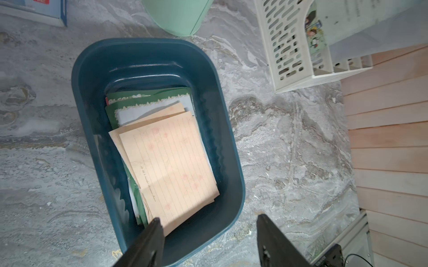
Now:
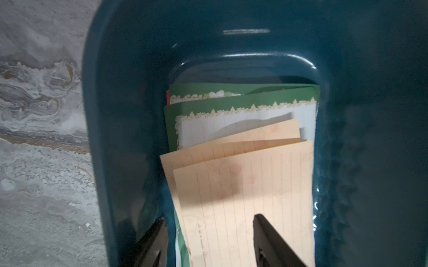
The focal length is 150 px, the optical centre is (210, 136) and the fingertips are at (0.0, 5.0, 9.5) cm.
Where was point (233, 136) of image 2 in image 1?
[150, 115]
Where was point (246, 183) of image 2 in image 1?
[163, 137]
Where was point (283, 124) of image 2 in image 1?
[175, 106]
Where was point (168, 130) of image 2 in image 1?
[110, 119]
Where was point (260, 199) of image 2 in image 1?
[173, 145]
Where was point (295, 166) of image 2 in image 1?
[184, 125]
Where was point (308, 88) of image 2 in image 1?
[183, 88]
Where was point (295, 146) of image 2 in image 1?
[183, 114]
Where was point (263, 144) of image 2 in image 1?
[167, 116]
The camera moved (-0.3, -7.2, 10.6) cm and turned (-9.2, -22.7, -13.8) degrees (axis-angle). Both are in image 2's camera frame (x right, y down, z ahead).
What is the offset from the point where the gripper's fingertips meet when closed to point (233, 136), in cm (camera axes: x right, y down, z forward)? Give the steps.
In image 1: (150, 115)
Lens distortion: small
With the camera's turn undone = (150, 115) rotated by (9.2, 22.7, 13.8) degrees = (220, 85)
Shift in y = 85 - 136 = -51 px
Pixels from centre = 85 - 136 = -51 px
Depth = (focal length · move down - pixels from centre · move ahead) / shift = (150 · (-7.2) - (-51) · 10.6) / (-51) = (-1080 - (-540.6)) / (-51) = -539.4 / (-51) = 10.6 cm
Right of the camera = (x - centre x) · depth / focal length = (233 - 210) · 10.6 / 150 = 1.6 cm
Down from the camera = (y - centre y) · depth / focal length = (136 - 136) · 10.6 / 150 = 0.0 cm
From the fingertips = (right, down, depth) - fingertips = (1.6, 0.0, 10.6) - (0.0, 5.0, 9.5) = (1.6, -5.0, 1.1) cm
Would closing now pinch that exact spot? no
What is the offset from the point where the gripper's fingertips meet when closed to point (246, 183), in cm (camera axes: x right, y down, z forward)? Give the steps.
In image 1: (163, 137)
Lens distortion: small
With the camera's turn undone = (163, 137) rotated by (9.2, 22.7, 13.8) degrees = (227, 109)
Shift in y = 109 - 183 = -74 px
Pixels from centre = 109 - 136 = -27 px
Depth = (focal length · move down - pixels from centre · move ahead) / shift = (150 · (-7.2) - (-27) · 10.6) / (-74) = (-1080 - (-286.2)) / (-74) = -793.8 / (-74) = 10.7 cm
Right of the camera ≈ 2.6 cm
Down from the camera ≈ 3.1 cm
From the fingertips = (right, down, depth) - fingertips = (2.6, 3.1, 10.7) - (0.0, 5.0, 9.5) = (2.6, -1.9, 1.2) cm
Would closing now pinch that exact spot? no
